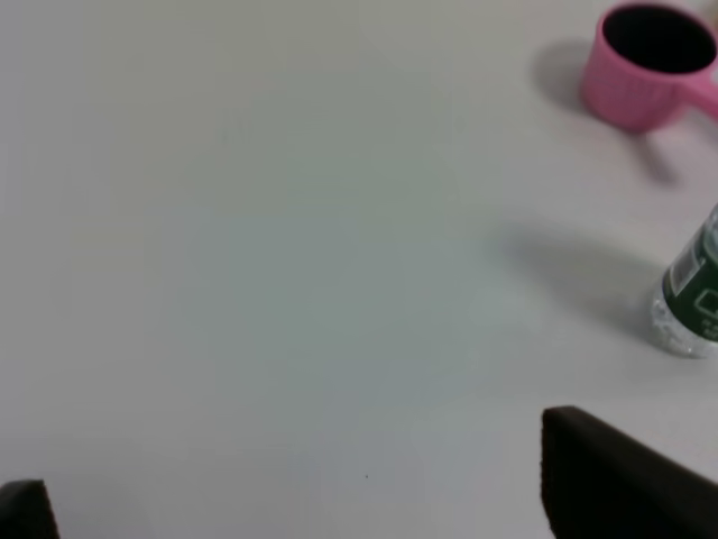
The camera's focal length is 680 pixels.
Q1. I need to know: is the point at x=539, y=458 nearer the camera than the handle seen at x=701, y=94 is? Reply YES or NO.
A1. YES

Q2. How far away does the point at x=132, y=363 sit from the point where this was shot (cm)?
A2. The point at x=132, y=363 sits about 37.9 centimeters away.

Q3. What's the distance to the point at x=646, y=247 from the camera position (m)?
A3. Maybe 0.427 meters.

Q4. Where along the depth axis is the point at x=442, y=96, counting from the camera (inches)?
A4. Looks like 19.9 inches.

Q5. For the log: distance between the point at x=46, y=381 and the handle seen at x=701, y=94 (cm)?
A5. About 43.8 centimeters.

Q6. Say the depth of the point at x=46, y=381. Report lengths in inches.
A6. Around 14.7 inches.

